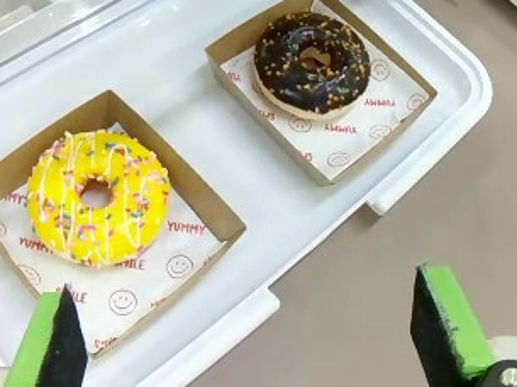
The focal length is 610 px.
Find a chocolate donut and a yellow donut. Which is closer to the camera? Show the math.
Chocolate donut: at (311, 61), depth ≈ 48.1 cm
Yellow donut: at (112, 235), depth ≈ 37.6 cm
Compare the depths: 37.6 < 48.1
Closer to the camera: yellow donut
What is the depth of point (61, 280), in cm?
38.4
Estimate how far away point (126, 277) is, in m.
0.394
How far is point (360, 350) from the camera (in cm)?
39.3
